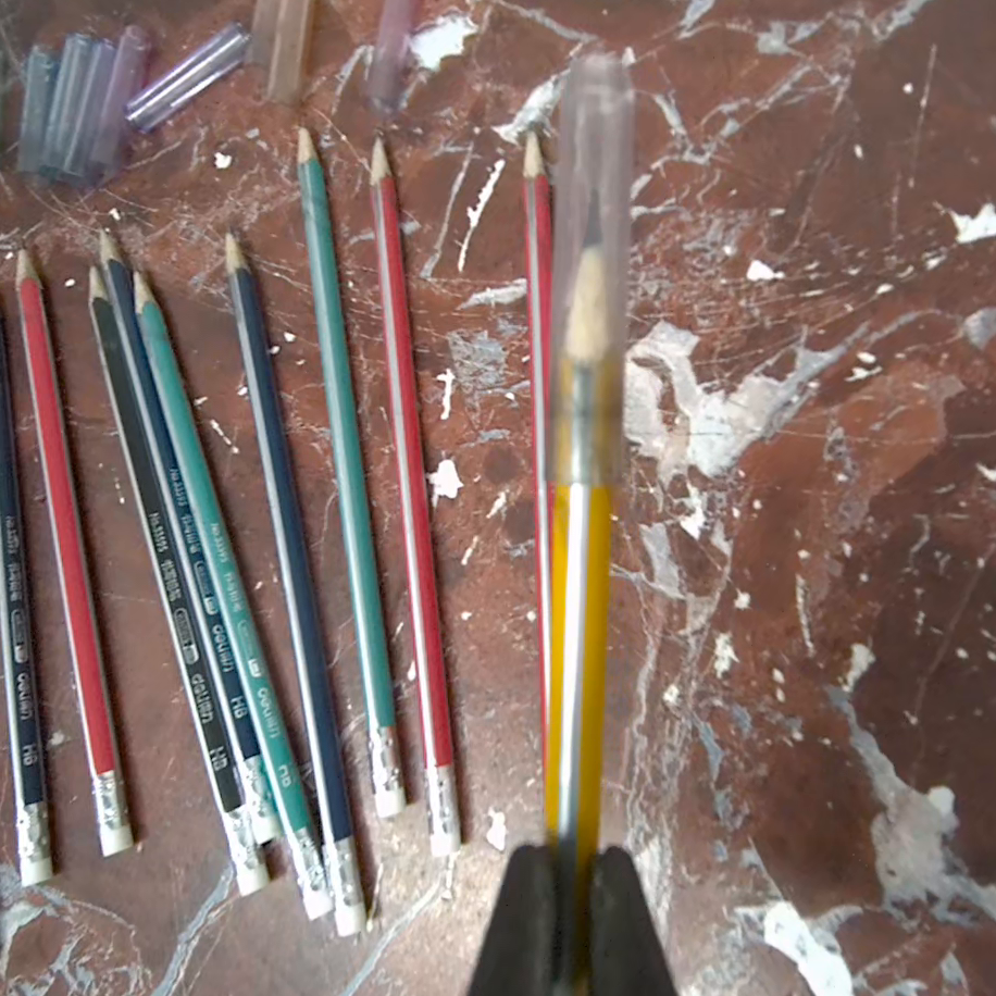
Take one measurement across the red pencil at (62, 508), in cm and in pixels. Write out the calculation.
True size ≈ 17.8 cm
Opposite edges: (21, 255), (119, 851)
Size in the image = √((119 − 21)² + (851 − 255)²) = 604 px
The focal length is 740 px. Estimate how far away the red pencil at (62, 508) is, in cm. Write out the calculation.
Depth = focal length × true size / size in the image = 740 × 17.8 / 604 = 21.8 cm
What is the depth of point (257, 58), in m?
0.238
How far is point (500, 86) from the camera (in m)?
0.212
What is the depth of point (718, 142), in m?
0.192
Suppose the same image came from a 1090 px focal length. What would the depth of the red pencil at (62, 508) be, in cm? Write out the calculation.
Depth = focal length × true size / size in the image = 1090 × 17.8 / 604 = 32.1 cm
